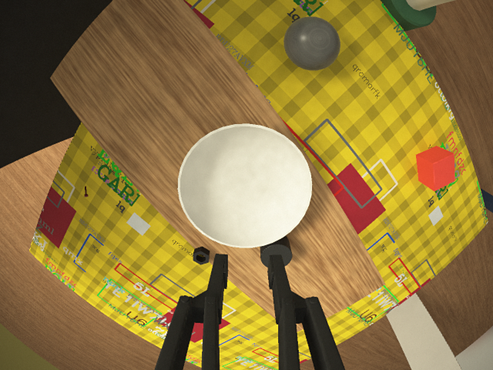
Question: Should the jaws be shifted right to match up with the block? (Y/N)
Answer: Y.

Question: Give me the in-plane correction for aiming the gripper at the ball.
Answer: 0.068 m to the right and 0.164 m up.

Question: Current distance from fingertips to the cylinder?
Answer: That's about 0.189 m.

